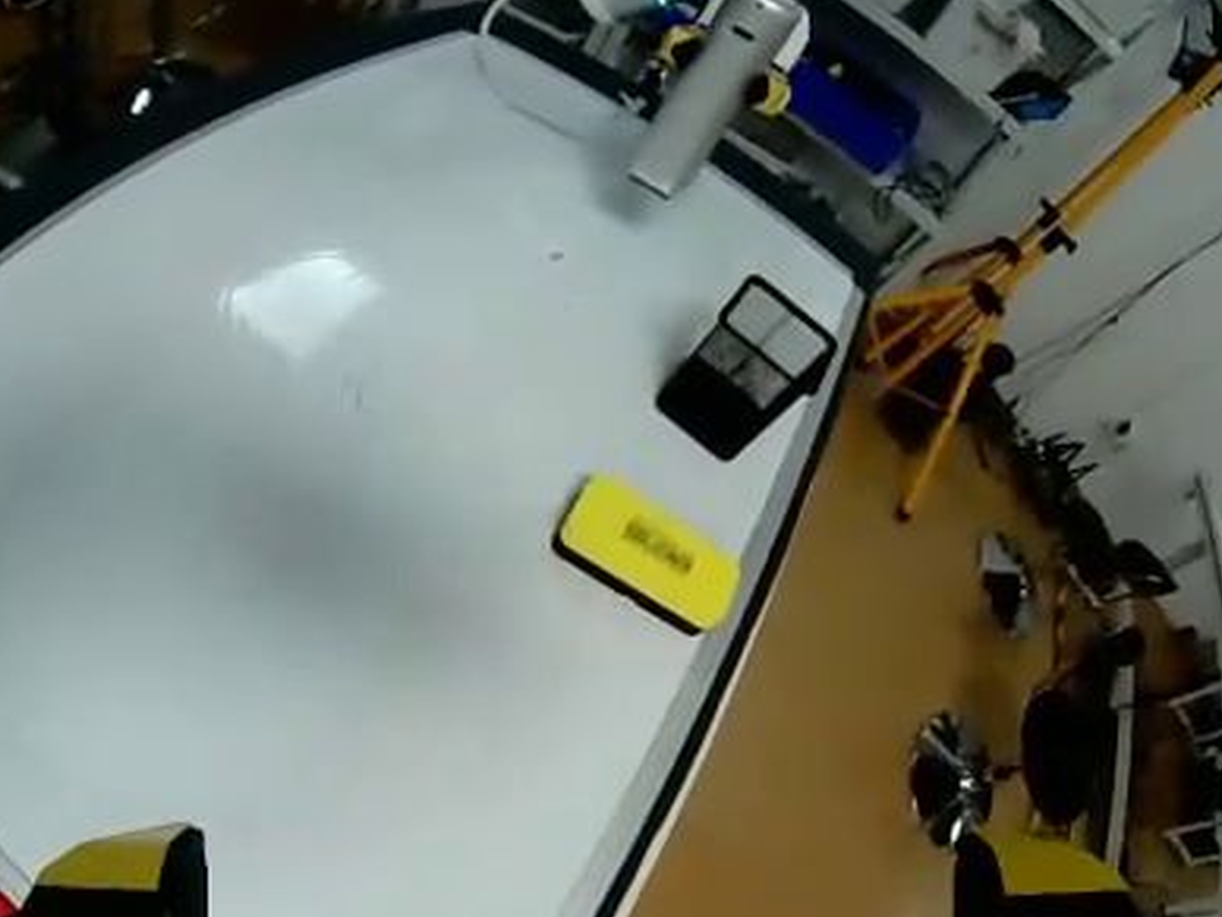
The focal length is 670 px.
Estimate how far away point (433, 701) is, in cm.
33.0
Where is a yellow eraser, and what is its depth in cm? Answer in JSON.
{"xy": [615, 537], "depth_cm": 38.0}
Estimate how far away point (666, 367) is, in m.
0.492
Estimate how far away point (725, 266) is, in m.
0.583
